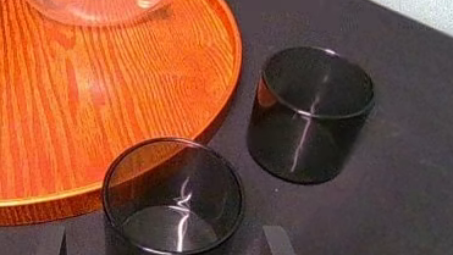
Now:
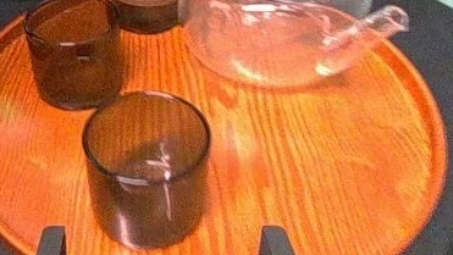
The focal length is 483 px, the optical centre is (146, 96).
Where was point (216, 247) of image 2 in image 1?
[61, 157]
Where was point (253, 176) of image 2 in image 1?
[91, 99]
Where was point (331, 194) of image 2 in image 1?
[156, 102]
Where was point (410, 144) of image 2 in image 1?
[219, 54]
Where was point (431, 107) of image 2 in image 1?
[233, 24]
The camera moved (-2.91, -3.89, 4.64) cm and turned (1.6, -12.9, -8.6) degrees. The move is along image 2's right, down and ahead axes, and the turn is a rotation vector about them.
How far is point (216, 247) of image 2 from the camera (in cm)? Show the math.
In image 1: (61, 157)
Lens distortion: small
With the camera's turn undone = (61, 157) rotated by (-1.6, 12.9, 8.6) degrees = (161, 165)
Disparity in y = 165 − 247 = -82 px
Pixels from centre = 165 − 96 = 69 px
Depth = (focal length × move down − pixels from centre × move ahead) ÷ disparity = (483 × (-3.89) − 69 × 4.64) ÷ (-82) = (-1878.87 − 320.16) ÷ (-82) = -2199.03 ÷ (-82) = 26.8 cm
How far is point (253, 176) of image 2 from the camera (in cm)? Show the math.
In image 1: (91, 99)
Lens distortion: small
With the camera's turn undone = (91, 99) rotated by (-1.6, 12.9, 8.6) degrees = (199, 112)
Disparity in y = 112 − 176 = -64 px
Pixels from centre = 112 − 96 = 16 px
Depth = (focal length × move down − pixels from centre × move ahead) ÷ disparity = (483 × (-3.89) − 16 × 4.64) ÷ (-64) = (-1878.87 − 74.24) ÷ (-64) = -1953.11 ÷ (-64) = 30.5 cm
